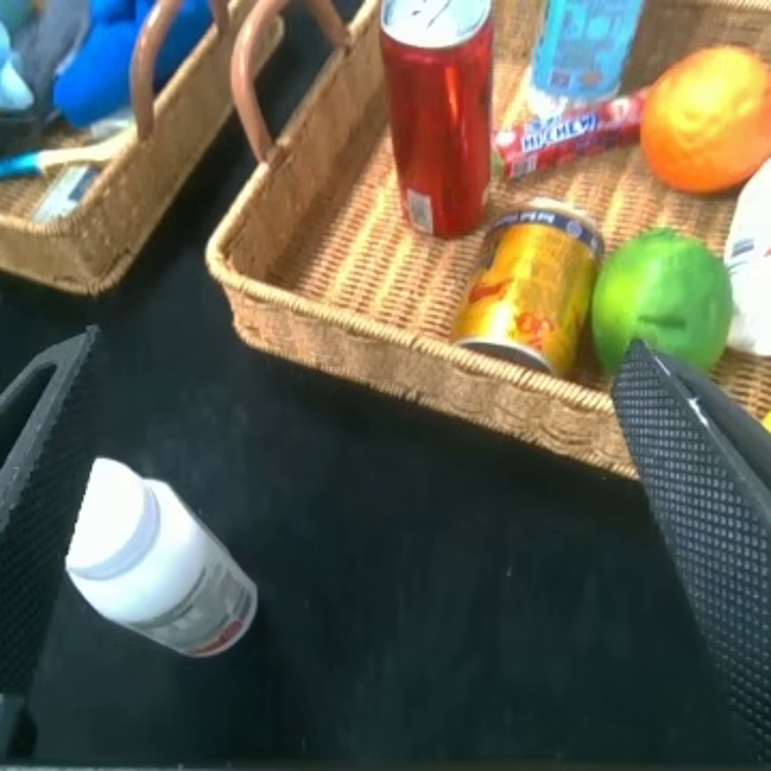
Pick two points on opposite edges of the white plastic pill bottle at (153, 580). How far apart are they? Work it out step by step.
Real size ≈ 5.3 cm
Endpoints: (130, 631), (188, 509)
Apparent size = √((188 - 130)² + (631 - 509)²) = 135 px
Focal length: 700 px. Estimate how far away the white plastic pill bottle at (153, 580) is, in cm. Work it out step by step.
Depth = focal length × real size / apparent size = 700 × 5.3 / 135 = 27.5 cm
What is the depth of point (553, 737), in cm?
31.2
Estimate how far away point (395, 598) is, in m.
0.353
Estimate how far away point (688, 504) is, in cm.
10.4
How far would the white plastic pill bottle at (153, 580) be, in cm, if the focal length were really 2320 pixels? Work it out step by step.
Depth = focal length × real size / apparent size = 2320 × 5.3 / 135 = 91.1 cm
